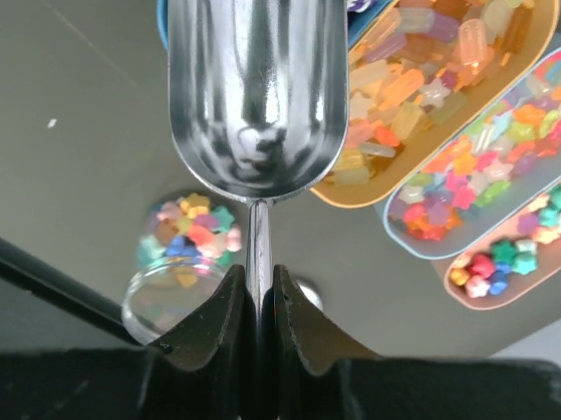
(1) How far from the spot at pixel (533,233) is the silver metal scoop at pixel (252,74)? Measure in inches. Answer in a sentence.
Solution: A string stretched from the silver metal scoop at pixel (252,74) to the spot at pixel (533,233) would measure 15.1 in.
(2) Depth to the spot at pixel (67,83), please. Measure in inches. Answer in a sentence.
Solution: Seen from the camera, the spot at pixel (67,83) lies at a depth of 10.5 in.
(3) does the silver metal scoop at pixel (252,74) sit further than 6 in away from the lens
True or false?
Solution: false
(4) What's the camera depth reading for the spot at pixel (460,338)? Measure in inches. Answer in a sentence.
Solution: The camera is separated from the spot at pixel (460,338) by 19.4 in.
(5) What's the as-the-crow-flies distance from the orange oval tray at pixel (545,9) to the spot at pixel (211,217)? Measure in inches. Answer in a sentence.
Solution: Taking depth into account, the orange oval tray at pixel (545,9) and the spot at pixel (211,217) are 10.4 in apart.
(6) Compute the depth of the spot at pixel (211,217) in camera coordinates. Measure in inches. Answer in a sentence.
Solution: The range from the camera to the spot at pixel (211,217) is 12.4 in.
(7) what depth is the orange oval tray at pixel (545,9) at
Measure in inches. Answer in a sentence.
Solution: From the lens, the orange oval tray at pixel (545,9) is about 9.7 in away.
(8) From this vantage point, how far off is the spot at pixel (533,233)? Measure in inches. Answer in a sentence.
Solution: The depth of the spot at pixel (533,233) is 15.4 in.
